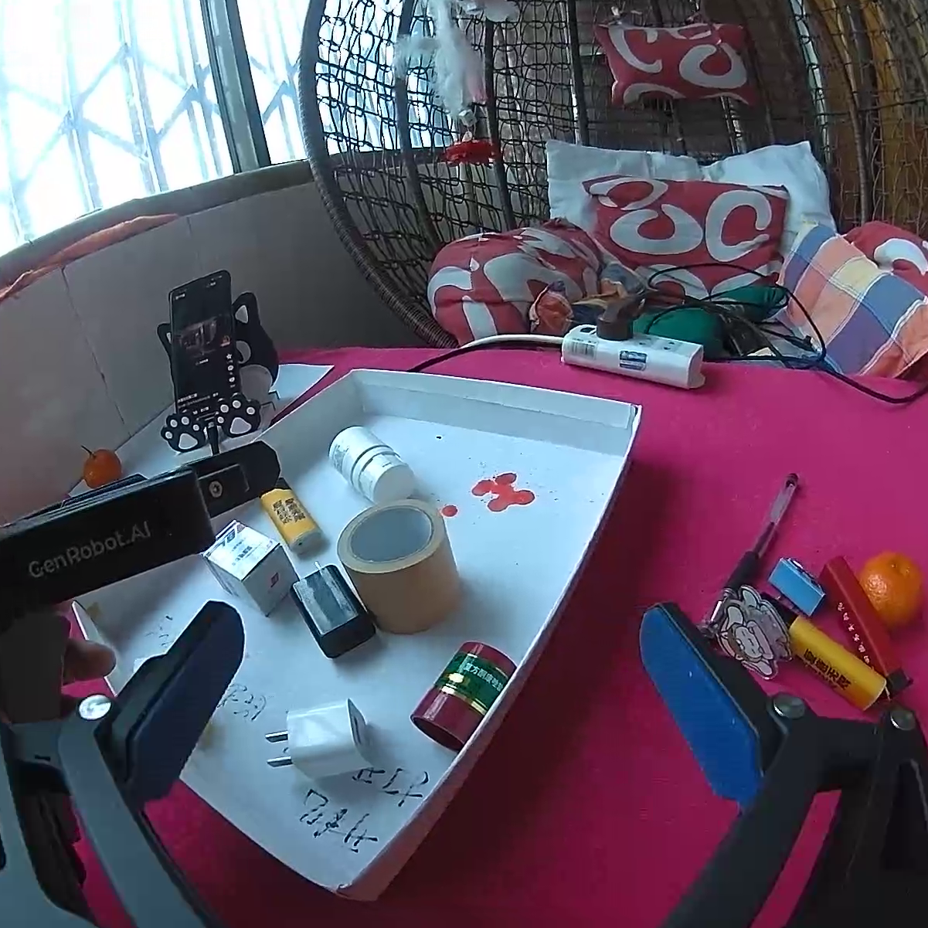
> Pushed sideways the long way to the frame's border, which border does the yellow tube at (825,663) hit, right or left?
Left.
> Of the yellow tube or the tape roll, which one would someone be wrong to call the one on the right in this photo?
The tape roll.
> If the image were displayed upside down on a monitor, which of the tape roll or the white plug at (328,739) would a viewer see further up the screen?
The white plug.
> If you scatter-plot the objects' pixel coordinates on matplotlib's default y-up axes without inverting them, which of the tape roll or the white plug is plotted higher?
The white plug.
